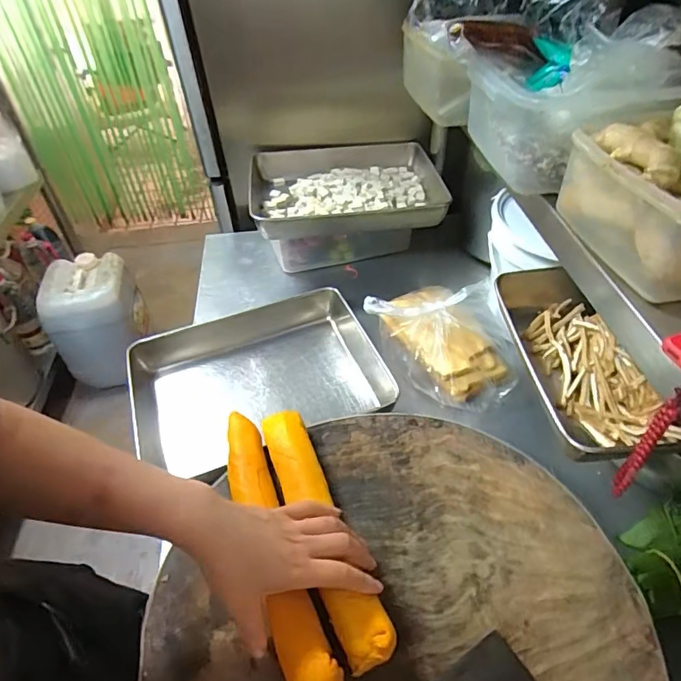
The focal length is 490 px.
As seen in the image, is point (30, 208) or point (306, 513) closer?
point (306, 513)

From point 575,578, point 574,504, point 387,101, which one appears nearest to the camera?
point 575,578

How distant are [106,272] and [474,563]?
4.447ft

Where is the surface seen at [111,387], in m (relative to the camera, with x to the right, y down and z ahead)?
(-0.756, 0.155, 1.633)

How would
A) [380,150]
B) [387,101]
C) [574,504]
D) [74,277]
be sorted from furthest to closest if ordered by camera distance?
[74,277]
[387,101]
[380,150]
[574,504]

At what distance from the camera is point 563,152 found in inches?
21.53

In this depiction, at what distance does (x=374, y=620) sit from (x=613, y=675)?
21.0cm

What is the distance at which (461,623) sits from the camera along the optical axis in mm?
458

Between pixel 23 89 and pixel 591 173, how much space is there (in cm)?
251.9

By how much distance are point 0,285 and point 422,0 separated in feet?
4.575

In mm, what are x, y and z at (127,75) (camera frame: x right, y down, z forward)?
(-1034, -1286, 2399)

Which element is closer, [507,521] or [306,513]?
[306,513]

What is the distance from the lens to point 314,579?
16.70 inches

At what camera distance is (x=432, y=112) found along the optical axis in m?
0.750

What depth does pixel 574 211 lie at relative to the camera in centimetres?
51.4

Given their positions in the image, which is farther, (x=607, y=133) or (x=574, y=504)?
(x=574, y=504)

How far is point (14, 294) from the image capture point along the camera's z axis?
1.480 metres

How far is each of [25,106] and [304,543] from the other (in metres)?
2.520

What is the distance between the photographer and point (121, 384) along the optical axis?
1.632m

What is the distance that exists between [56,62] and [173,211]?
794mm

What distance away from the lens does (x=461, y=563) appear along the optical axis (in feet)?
1.630

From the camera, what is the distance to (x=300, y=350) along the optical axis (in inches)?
31.84

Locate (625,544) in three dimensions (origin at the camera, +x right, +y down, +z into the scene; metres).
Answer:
(0.333, 0.238, 0.578)
